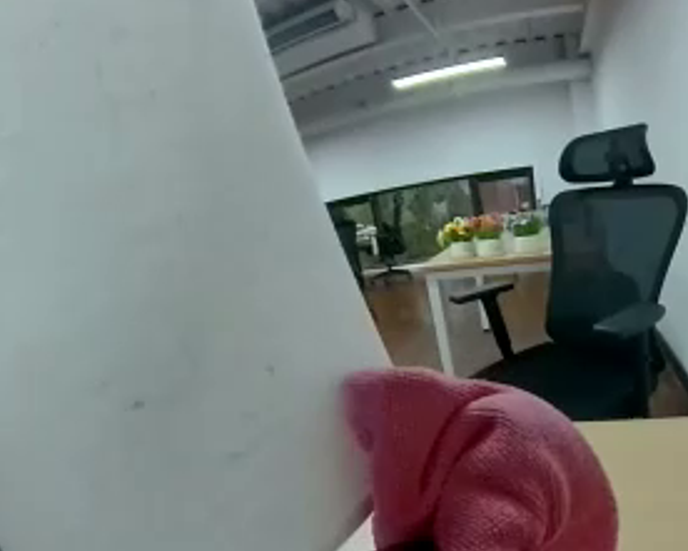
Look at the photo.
**Question:** Please report the distance between the lens and the red cloth at (489, 469).
A: 8.2cm
B: 3.3cm
C: 13.0cm
D: 5.2cm
**Answer:** A: 8.2cm

**Question:** camera to the point at (594, 270) distance pls
A: 107.0cm
B: 63.4cm
**Answer:** A: 107.0cm

**Question:** Could you estimate how much farther the point at (417, 130) is from the camera than the point at (512, 362)?
A: 822.0cm
B: 1704.9cm
C: 396.3cm
D: 191.1cm
**Answer:** C: 396.3cm

